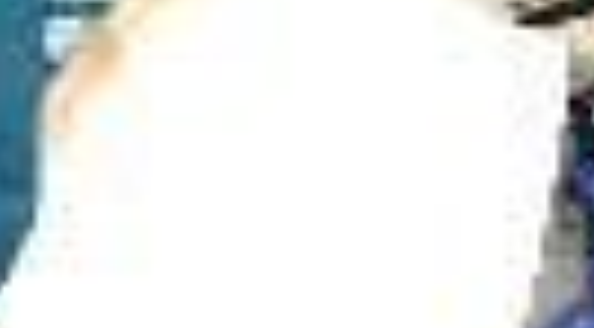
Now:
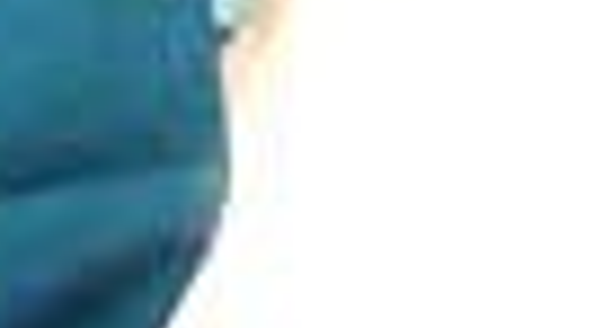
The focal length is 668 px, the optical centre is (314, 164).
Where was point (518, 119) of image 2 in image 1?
[325, 198]
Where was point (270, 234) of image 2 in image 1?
[74, 272]
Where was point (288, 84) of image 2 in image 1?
[110, 128]
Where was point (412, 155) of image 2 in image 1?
[215, 216]
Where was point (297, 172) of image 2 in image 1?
[101, 215]
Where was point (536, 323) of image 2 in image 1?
out of view
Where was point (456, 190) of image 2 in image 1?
[252, 257]
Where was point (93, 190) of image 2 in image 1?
out of view
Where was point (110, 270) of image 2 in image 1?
out of view
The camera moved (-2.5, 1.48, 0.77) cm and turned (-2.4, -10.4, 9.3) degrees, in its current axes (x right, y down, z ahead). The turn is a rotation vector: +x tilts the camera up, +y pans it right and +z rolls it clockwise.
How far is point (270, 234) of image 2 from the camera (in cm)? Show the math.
Same point in image 1: (74, 272)
Lens distortion: too large to triangulate
Estimated depth ≈ 24.3 cm
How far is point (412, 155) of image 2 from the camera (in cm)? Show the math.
Same point in image 1: (215, 216)
Lens distortion: small
Corrected for the turn = (215, 216) rotated by (2.4, 10.4, -9.3) degrees = (344, 193)
Disparity in x = 344 − 412 = -68 px
Pixels from centre = 344 − 314 = 30 px
Depth = (focal length × move right − pixels from centre × move ahead) ÷ disparity = (668 × (-2.5) − 30 × 0.77) ÷ (-68) = (-1670 − 23.1) ÷ (-68) = -1693.1 ÷ (-68) = 24.9 cm
